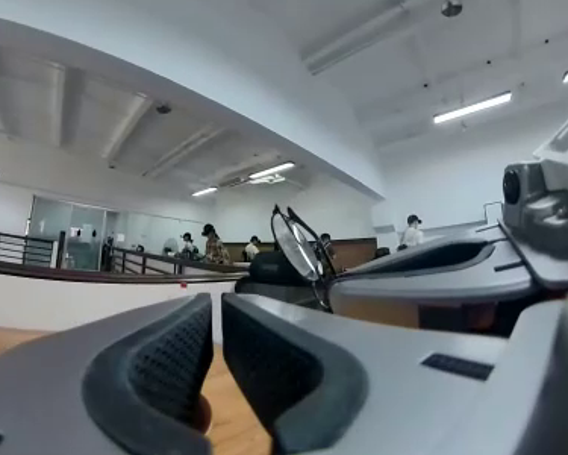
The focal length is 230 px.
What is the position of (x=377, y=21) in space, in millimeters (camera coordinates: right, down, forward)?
(1187, -2088, 1904)

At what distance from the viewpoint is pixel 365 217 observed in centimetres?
473.6

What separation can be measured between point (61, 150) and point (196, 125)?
3.489m

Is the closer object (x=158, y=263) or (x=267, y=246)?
(x=158, y=263)

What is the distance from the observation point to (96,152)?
158.30 inches

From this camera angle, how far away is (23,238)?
9.449 ft

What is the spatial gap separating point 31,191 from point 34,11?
16.648 feet

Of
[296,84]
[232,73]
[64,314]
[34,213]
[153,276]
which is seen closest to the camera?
[64,314]

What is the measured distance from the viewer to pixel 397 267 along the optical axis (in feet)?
0.492

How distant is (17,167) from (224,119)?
5.302m

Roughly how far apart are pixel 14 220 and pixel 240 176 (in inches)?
213.03

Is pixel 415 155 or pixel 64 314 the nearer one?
pixel 64 314

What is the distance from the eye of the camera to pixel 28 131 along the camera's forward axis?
256.2 cm

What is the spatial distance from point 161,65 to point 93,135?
13.982 ft

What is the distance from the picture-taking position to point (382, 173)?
4.439 meters

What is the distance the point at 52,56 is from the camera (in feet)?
1.895

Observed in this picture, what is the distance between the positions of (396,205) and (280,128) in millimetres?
3303

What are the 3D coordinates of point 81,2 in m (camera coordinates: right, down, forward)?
(-1.038, -1.253, 0.531)

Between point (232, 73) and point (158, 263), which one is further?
point (158, 263)

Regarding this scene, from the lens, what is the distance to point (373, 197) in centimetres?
432.3

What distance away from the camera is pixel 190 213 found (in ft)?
17.807

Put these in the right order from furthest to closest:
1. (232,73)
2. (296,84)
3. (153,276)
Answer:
(296,84)
(232,73)
(153,276)

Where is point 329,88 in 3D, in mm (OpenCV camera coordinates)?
(738, -1895, 2926)
